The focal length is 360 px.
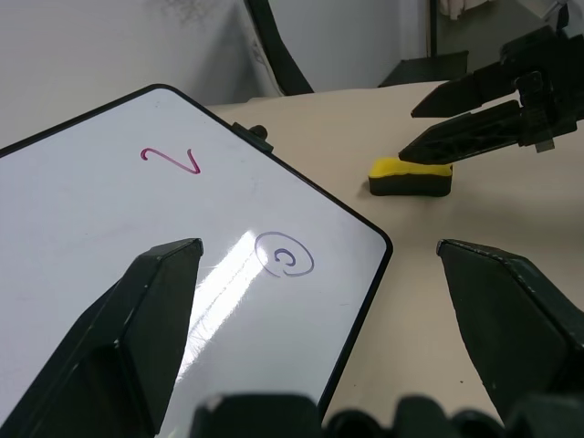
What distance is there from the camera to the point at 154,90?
0.25 meters

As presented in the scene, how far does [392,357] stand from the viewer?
0.18m

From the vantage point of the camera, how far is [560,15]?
0.19 meters

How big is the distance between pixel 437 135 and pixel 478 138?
0.02 m

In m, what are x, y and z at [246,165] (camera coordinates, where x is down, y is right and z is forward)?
(-0.039, -0.029, 0.238)

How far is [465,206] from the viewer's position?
27.7cm

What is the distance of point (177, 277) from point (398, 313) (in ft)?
0.51

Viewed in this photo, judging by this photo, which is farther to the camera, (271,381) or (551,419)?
(271,381)

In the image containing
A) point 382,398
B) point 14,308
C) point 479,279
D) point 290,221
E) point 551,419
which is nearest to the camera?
point 551,419

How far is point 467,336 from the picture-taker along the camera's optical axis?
0.09 meters

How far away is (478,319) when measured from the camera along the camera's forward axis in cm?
8.3

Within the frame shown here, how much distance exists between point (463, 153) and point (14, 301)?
0.818 feet

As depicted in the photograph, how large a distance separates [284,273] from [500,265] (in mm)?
132

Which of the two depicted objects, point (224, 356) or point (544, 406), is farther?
point (224, 356)

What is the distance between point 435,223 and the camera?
10.57 inches

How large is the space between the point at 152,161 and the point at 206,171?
32 mm

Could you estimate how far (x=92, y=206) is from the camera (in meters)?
0.18

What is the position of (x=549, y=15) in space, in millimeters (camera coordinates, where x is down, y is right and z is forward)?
(-116, 144, 197)

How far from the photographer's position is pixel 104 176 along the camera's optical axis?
0.641ft

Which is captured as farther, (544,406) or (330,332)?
(330,332)

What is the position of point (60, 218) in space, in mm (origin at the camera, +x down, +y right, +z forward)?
(-3, -110, 172)

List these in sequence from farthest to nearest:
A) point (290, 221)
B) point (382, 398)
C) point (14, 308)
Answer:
point (290, 221) > point (382, 398) > point (14, 308)

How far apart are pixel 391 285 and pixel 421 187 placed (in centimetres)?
11.2
